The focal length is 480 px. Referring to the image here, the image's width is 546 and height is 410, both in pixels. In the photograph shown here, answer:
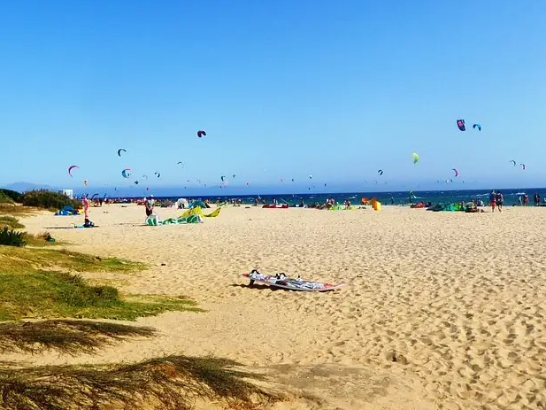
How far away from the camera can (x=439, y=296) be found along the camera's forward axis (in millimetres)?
9805

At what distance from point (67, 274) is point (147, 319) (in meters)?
3.50

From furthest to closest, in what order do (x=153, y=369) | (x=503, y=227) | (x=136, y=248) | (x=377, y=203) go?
(x=377, y=203) > (x=503, y=227) > (x=136, y=248) > (x=153, y=369)

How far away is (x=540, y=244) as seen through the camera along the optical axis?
16614 millimetres

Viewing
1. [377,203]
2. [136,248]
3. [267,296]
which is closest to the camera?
[267,296]

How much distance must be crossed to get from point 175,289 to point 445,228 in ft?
55.4

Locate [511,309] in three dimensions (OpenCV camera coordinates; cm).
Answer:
(429, 188, 848)

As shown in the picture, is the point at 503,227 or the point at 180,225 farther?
the point at 180,225

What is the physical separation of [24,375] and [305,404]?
2736 millimetres

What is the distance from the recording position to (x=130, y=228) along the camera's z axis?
28198mm

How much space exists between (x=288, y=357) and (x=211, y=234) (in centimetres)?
1770

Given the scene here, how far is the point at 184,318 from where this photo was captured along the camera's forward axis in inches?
348

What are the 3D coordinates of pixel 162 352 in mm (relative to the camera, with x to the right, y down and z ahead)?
(-1408, 1909, 6698)

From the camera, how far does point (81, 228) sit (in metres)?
27.5

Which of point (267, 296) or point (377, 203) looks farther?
point (377, 203)

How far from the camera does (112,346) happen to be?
6630 mm

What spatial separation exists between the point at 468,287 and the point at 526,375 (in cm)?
469

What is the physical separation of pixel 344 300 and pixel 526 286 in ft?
13.1

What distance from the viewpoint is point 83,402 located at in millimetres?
4587

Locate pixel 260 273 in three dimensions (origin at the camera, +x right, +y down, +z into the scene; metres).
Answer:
(-0.28, 1.78, 13.10)

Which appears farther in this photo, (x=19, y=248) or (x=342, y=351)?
(x=19, y=248)

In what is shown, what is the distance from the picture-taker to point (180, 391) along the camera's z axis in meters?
5.05

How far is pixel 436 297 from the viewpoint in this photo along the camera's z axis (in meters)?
9.68
